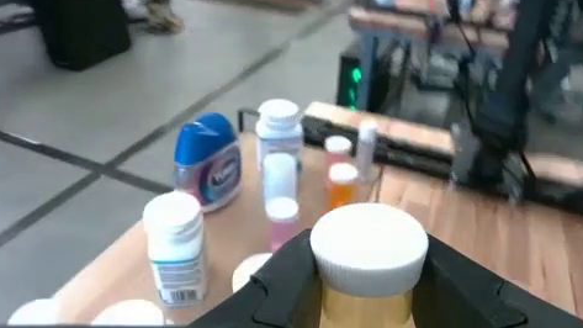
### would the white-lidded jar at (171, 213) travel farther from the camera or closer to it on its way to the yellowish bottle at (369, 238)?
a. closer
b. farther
a.

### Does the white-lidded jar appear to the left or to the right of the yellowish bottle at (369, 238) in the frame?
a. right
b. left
b.

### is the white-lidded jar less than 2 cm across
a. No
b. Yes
a.

